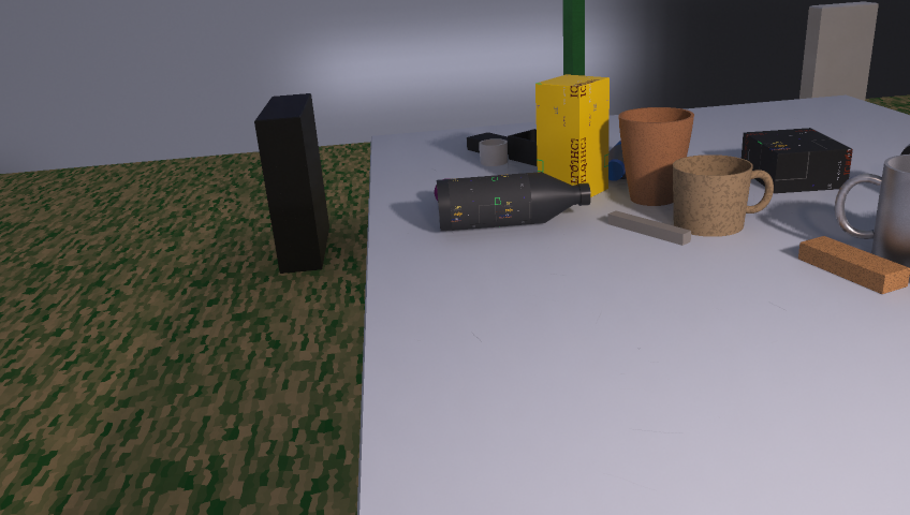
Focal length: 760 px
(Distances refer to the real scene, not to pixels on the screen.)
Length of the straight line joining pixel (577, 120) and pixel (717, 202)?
about 23 centimetres

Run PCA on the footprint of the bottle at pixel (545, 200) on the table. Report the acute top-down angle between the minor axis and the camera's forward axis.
about 3°

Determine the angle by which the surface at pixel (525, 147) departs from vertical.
about 0°

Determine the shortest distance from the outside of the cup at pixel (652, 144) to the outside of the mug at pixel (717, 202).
about 3 centimetres

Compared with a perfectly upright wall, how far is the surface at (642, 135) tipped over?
about 6°

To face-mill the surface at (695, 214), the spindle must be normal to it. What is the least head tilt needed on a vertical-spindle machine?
about 87°

